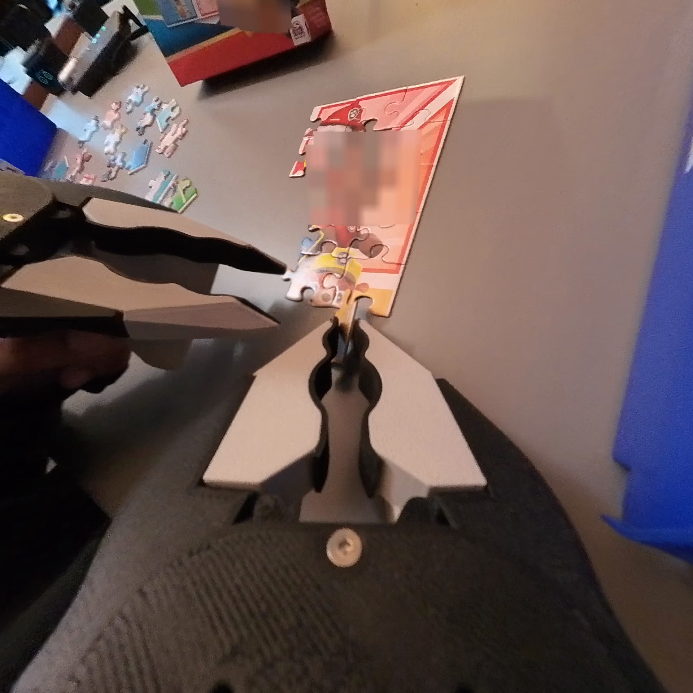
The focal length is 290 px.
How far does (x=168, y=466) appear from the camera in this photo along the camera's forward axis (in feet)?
0.22

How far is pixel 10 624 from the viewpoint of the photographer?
0.605ft

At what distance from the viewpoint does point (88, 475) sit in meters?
0.24

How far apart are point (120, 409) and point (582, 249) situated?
1.082 ft

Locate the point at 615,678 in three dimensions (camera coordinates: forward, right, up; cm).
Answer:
(3.8, 3.5, -4.3)

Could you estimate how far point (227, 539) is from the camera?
5.1 cm

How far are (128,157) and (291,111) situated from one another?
0.26 m

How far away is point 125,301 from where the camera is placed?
0.12 meters

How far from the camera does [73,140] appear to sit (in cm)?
47.3

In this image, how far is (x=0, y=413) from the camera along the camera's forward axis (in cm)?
18.3

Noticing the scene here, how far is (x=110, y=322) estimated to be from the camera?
11.5 cm

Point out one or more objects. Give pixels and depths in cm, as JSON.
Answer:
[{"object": "red puzzle box", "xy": [244, 49], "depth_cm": 26.5}, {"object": "grey table", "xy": [524, 225], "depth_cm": 14.6}, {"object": "partly assembled puzzle", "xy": [423, 108], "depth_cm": 19.2}]

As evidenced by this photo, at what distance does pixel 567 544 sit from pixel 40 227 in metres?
0.21

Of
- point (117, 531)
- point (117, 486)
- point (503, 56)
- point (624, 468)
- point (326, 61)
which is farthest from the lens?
point (326, 61)

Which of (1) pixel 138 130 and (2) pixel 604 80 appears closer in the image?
(2) pixel 604 80

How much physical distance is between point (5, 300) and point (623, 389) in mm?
234

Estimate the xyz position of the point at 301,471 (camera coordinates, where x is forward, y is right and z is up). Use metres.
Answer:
(0.068, -0.011, -0.029)

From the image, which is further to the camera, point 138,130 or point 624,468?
point 138,130
